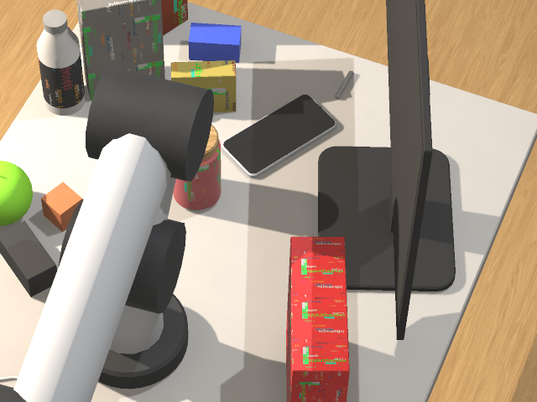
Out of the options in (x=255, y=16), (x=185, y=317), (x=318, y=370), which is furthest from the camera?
(x=255, y=16)

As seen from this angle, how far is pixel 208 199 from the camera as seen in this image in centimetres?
214.9

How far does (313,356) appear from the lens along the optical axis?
1797 mm

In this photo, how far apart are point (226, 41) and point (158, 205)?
1.644 ft

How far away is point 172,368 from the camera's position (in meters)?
2.017

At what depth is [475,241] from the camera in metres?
2.147

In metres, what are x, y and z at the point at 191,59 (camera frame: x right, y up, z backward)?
(-0.104, 0.193, -2.317)

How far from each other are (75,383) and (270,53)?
72.9cm

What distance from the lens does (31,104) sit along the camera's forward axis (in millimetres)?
2268

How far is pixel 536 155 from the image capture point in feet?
10.724

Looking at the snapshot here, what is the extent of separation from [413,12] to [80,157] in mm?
616

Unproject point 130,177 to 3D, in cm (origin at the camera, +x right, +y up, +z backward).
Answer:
(-14.7, 2.5, -182.0)

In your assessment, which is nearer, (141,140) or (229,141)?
(141,140)

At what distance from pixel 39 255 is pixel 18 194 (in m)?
0.083

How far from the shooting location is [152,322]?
1970mm

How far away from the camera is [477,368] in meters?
2.985

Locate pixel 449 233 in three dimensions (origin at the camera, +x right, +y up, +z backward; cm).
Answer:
(22.7, -4.1, -214.2)

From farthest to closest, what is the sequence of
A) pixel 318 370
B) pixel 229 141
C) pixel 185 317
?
pixel 229 141, pixel 185 317, pixel 318 370

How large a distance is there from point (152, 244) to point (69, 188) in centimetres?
31.7

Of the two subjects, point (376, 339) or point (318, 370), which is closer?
point (318, 370)

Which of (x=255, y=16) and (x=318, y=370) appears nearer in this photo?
(x=318, y=370)

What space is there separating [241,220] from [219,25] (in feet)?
0.992

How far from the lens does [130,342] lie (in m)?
1.980
